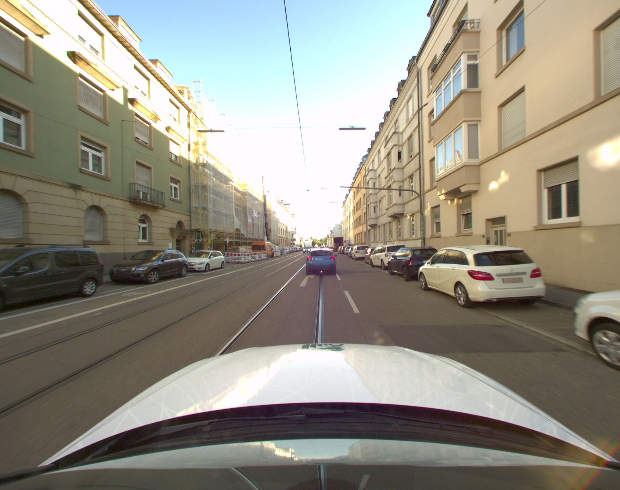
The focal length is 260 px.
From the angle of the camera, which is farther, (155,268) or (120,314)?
(155,268)

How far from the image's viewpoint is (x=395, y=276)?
13.6 meters

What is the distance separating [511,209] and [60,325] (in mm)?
14435

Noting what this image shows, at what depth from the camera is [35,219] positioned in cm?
1155

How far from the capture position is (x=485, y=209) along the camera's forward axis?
11.7 metres

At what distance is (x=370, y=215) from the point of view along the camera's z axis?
118ft

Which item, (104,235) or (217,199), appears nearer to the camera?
(104,235)

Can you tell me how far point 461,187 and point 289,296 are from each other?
10385mm

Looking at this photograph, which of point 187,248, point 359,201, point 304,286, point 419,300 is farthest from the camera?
point 359,201

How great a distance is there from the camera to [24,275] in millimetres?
7655

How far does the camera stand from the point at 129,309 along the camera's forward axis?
6976 mm

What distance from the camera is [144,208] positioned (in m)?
18.3

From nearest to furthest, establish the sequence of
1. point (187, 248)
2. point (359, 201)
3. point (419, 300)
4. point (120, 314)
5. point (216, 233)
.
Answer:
point (120, 314)
point (419, 300)
point (187, 248)
point (216, 233)
point (359, 201)

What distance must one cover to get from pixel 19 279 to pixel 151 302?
137 inches

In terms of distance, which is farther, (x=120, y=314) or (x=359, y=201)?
(x=359, y=201)

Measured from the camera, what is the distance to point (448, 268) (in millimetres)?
7156

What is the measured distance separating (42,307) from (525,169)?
1658cm

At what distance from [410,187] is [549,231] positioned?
14.4m

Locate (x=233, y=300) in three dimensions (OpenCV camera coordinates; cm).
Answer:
(-225, 163, 777)

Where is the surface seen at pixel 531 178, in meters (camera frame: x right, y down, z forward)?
(8.06, -2.38, 9.03)

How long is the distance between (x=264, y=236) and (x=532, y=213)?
4088 cm

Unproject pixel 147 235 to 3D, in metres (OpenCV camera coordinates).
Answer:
(-11.67, -0.65, 19.07)

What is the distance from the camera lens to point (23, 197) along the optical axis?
11.2 metres
